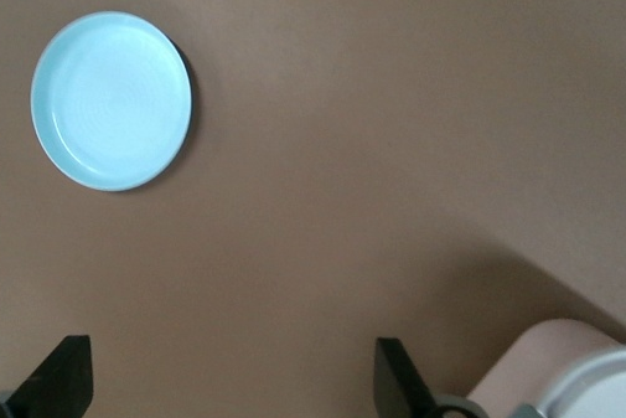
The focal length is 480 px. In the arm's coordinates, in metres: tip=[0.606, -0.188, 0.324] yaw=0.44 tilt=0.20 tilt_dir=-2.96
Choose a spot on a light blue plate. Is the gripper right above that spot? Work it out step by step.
Light blue plate: at (112, 102)
Where the gripper would land: (315, 231)
Error right in the picture ≈ -0.218 m
Error up in the picture ≈ 0.139 m
Picture right, in the arm's axes = (cos(yaw), sin(yaw)) = (cos(0.44), sin(0.44)) = (0.905, 0.426)
Picture up, in the arm's axes = (-sin(yaw), cos(yaw)) = (-0.426, 0.905)
Move = error right × picture right + error up × picture up = -0.218 × (0.905, 0.426) + 0.139 × (-0.426, 0.905) = (-0.257, 0.033) m
New position = tip + move = (0.606, -0.188) + (-0.257, 0.033) = (0.349, -0.155) m
Length of the move = √((-0.257)² + 0.033²) = 0.259 m
Lined up (within 0.02 m)? 0.259 ≥ 0.02, so no
